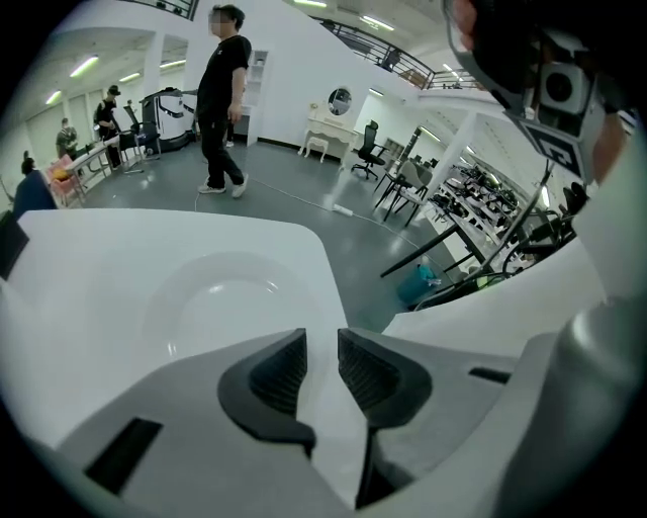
Distance of the surface at <333, 232> relative to the surface at <276, 182>? Tell me briefly. Looks like 1.02 metres.
Compute the depth of the surface at <229, 149> in camera coordinates. Tell me briefly. Around 2.13 metres.
Check if the surface at <333, 232> is closer to camera than the surface at <390, 128>. (yes/no) yes
How far away from the viewer does the surface at <226, 208> sit? Tell me briefly. Estimated at 1.26 metres.
Let me know how far beyond the surface at <410, 256> the surface at <276, 182> sits along the viewing direction. Tell me briefly. The surface at <276, 182> sits 0.78 metres further back.
Give me the depth of the surface at <336, 180>. Tell me briefly. Roughly 2.34 metres.
